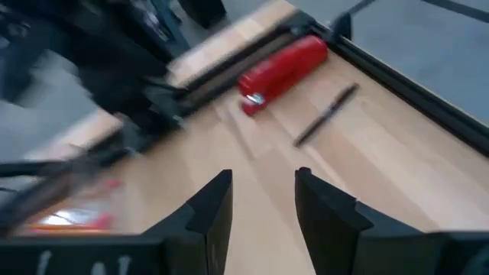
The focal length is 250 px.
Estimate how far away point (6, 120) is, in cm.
241.5
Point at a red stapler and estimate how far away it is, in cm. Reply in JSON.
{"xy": [283, 65], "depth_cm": 41.5}
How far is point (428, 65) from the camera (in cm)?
139.6
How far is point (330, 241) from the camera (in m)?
0.07
